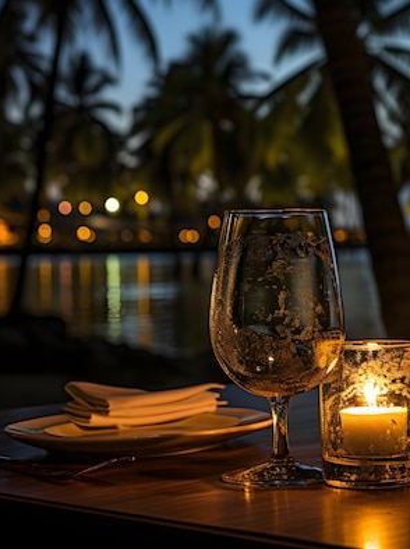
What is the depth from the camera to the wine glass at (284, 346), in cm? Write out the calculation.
Opposite edges: (275, 209), (275, 487)
True span across the line of sight ≈ 29.4 cm
Apparent span = 487 - 209 = 278 px
Focal length ≈ 1200 px
Distance from the camera = focal length · true span / apparent span = 1200 · 29.4 / 278 = 126.9 cm
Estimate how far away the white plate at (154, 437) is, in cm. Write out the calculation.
Opposite edges: (7, 435), (271, 427)
True span across the line of sight ≈ 33.1 cm
Apparent span = √((271 - 7)² + (435 - 427)²) = 264 px
Distance from the camera = focal length · true span / apparent span = 1200 · 33.1 / 264 = 150.5 cm
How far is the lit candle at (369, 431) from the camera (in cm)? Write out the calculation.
Opposite edges: (341, 431), (407, 431)
True span across the line of sight ≈ 6.9 cm
Apparent span = 407 - 341 = 66 px
Distance from the camera = focal length · true span / apparent span = 1200 · 6.9 / 66 = 125.5 cm
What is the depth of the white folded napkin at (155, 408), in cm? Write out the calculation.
Opposite edges: (68, 403), (226, 404)
True span across the line of sight ≈ 20.4 cm
Apparent span = √((226 - 68)² + (404 - 403)²) = 158 px
Distance from the camera = focal length · true span / apparent span = 1200 · 20.4 / 158 = 154.9 cm
